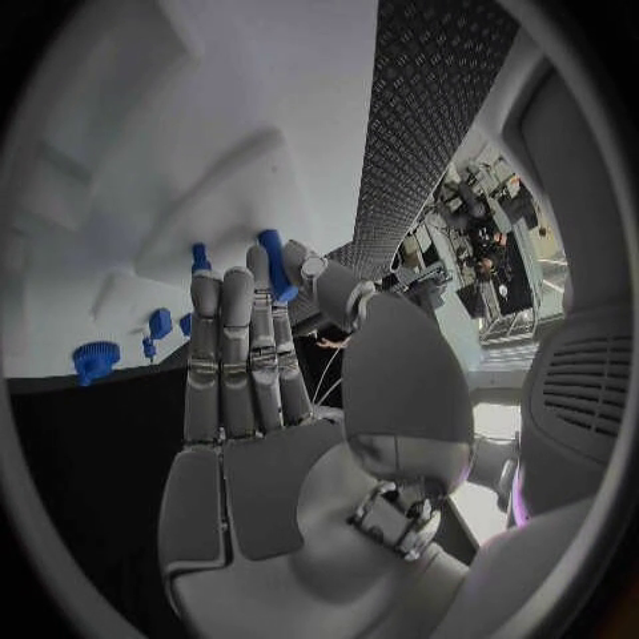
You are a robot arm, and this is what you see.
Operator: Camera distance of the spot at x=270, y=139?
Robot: 68 millimetres
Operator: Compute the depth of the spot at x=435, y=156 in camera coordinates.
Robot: 124 millimetres
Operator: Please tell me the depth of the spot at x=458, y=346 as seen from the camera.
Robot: 2530 millimetres
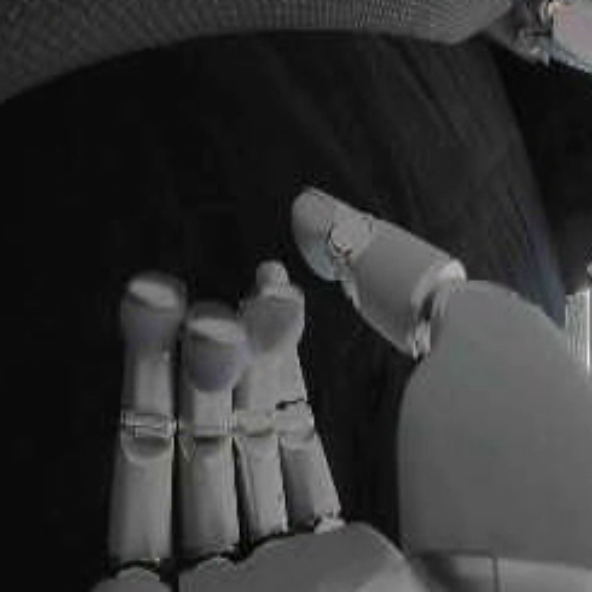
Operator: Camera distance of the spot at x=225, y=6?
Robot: 223 millimetres
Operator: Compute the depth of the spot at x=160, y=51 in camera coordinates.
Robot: 232 millimetres
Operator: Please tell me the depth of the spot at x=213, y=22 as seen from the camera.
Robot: 234 millimetres
